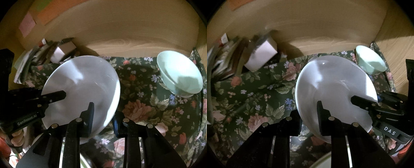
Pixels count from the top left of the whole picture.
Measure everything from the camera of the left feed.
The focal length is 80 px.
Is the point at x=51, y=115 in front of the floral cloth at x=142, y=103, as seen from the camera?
Yes.
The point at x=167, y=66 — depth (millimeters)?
Maybe 163 millimeters.
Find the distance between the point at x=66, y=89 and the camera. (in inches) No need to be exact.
7 inches, roughly.
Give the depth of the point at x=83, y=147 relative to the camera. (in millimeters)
Depth: 125 millimeters.
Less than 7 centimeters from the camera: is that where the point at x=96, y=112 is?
No.
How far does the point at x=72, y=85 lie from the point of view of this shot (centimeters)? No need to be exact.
The camera is 17 centimeters from the point at x=72, y=85.
